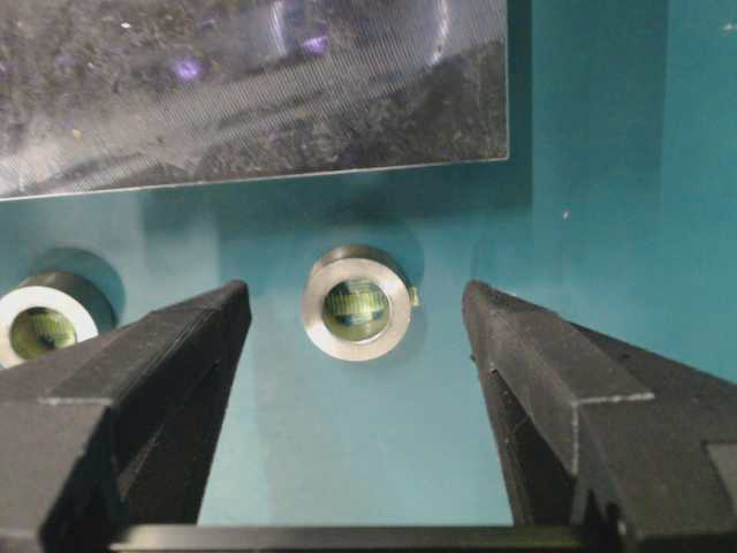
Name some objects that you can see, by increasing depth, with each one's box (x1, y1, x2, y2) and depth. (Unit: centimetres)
- silver metal block: [0, 0, 508, 199]; 13.6 cm
- silver metal ring: [303, 245, 413, 362]; 16.8 cm
- silver metal ring: [0, 272, 114, 369]; 17.4 cm

